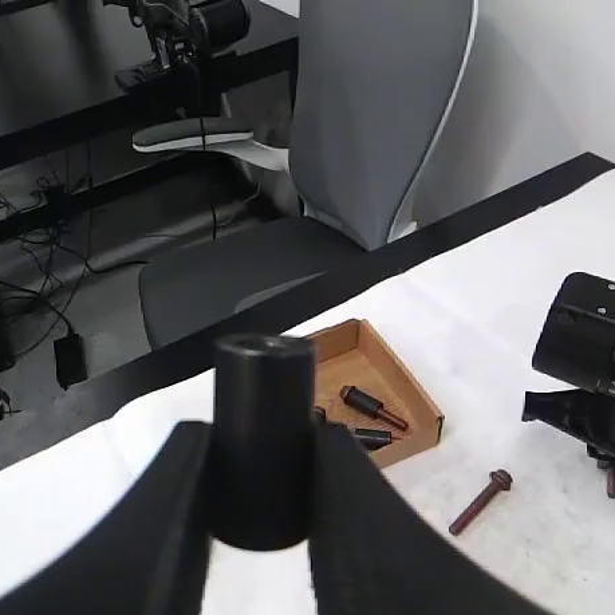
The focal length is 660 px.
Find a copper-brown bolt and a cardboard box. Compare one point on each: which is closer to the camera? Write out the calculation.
Copper-brown bolt: pixel (501, 481), depth ≈ 57.5 cm
Cardboard box: pixel (355, 358), depth ≈ 71.6 cm
Comparison: 57.5 < 71.6
Closer to the camera: copper-brown bolt
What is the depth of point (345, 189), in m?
1.207
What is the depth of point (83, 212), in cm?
225.1
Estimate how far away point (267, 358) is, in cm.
10.0
